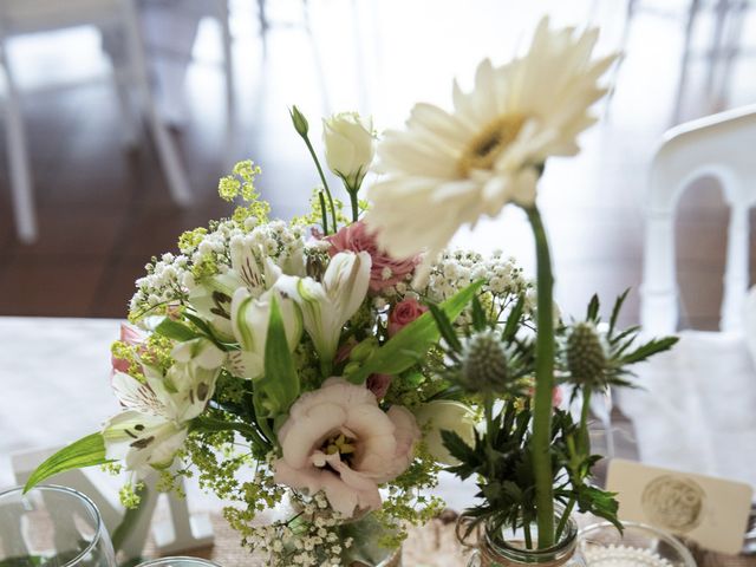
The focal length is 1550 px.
range to the place card:
38.4 inches.
depth at the pink flower near 344,445:
29.1 inches.
the green stem near 542,383 camera distance:
26.5 inches.
range the green stem near 542,383 to the green leaf near 412,339:
3.4 inches.
the pink flower near 344,445 distance from the spot at 346,460:
0.3 inches.
